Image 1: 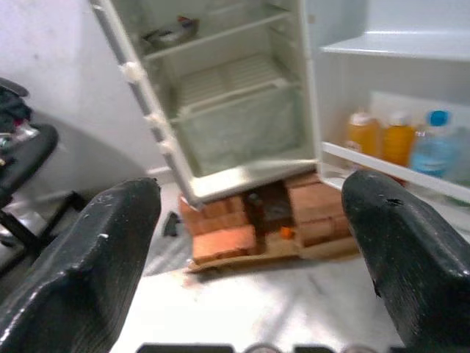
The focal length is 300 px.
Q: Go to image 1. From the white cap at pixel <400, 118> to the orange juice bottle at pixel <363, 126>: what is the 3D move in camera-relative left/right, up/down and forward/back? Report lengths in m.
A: Left: 0.044 m, down: 0.006 m, forward: 0.063 m
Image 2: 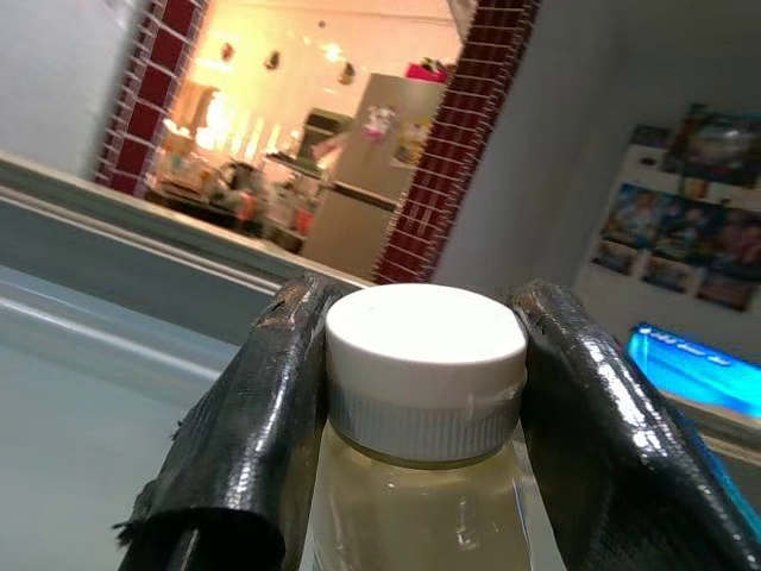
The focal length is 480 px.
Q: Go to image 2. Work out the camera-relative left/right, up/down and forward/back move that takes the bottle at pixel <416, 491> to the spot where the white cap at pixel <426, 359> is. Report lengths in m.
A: Right: 0.001 m, up: 0.021 m, back: 0.005 m
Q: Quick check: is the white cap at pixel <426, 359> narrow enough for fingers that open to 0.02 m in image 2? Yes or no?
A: No
